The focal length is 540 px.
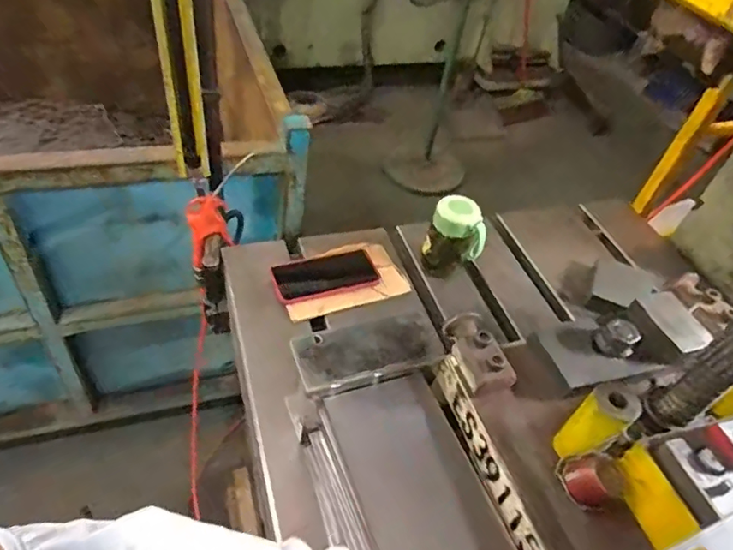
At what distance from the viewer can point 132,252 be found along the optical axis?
4.071 feet

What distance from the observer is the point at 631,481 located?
50.9 centimetres

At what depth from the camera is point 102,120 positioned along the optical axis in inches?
76.98

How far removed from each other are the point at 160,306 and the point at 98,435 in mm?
697

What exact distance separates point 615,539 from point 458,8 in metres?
2.27

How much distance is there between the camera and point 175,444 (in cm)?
168.5

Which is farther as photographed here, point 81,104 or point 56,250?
point 81,104

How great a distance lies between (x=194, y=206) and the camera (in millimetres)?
834

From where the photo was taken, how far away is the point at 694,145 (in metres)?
1.15

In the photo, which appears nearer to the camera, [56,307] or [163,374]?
[56,307]

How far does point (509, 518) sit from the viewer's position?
530 millimetres

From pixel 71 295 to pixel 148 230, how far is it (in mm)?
324

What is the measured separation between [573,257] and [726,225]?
25.3cm

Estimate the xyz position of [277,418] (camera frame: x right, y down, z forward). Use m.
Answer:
(-0.167, 0.266, 0.985)

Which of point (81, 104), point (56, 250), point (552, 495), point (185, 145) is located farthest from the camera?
point (81, 104)

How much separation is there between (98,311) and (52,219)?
264 millimetres

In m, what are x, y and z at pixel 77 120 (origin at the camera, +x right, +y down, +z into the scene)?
(-1.073, -0.574, 1.922)

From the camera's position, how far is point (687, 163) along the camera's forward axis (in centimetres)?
117.3

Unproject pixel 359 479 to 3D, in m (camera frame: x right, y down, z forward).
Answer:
(-0.009, 0.222, 0.586)

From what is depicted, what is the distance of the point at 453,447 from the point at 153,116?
1.89 m

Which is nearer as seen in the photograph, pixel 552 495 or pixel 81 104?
pixel 552 495

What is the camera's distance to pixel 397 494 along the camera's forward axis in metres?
0.58

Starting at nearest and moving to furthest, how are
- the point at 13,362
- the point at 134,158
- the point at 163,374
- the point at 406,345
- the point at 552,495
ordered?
the point at 552,495, the point at 406,345, the point at 134,158, the point at 13,362, the point at 163,374
